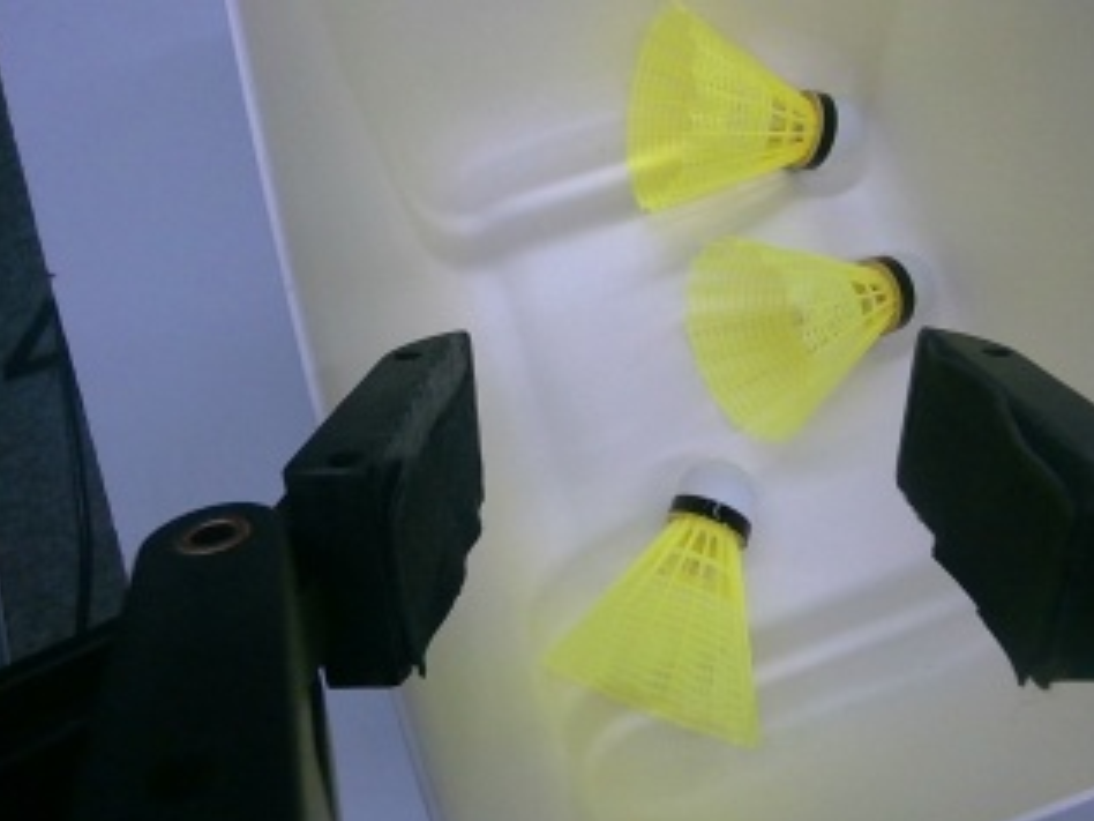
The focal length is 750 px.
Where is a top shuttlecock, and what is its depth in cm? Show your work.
Location: (721, 109)
Opposite edges: (652, 211), (752, 58)
Size in the image = √((752 - 652)² + (211 - 58)²) = 183 px
Physical size ≈ 5.8 cm
Depth = focal length × physical size / size in the image = 750 × 5.8 / 183 = 23.8 cm
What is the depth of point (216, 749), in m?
0.05
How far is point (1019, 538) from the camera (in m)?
0.08
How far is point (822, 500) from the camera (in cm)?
26.0
